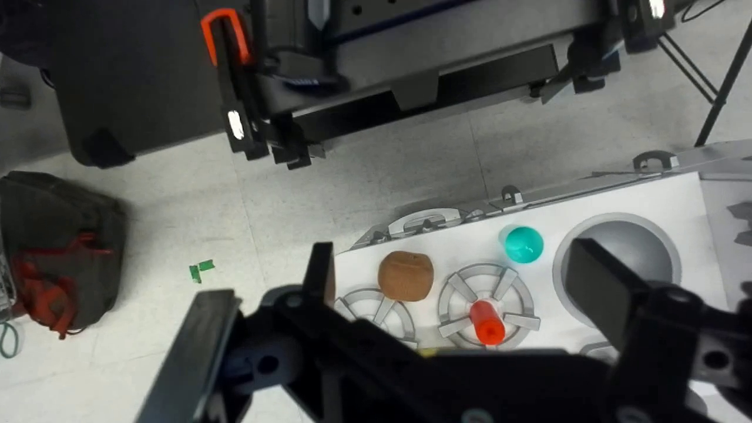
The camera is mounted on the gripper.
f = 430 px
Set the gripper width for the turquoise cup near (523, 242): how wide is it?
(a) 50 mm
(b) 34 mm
(a) 50 mm
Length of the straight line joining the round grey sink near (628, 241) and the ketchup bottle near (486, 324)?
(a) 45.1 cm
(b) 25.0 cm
(b) 25.0 cm
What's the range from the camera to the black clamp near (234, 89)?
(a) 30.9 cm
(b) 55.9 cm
(a) 30.9 cm
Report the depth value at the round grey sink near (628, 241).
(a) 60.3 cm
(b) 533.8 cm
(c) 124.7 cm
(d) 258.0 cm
(a) 60.3 cm
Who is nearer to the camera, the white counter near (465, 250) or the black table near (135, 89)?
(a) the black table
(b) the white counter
(a) the black table
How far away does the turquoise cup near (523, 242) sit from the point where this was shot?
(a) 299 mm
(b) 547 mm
(b) 547 mm
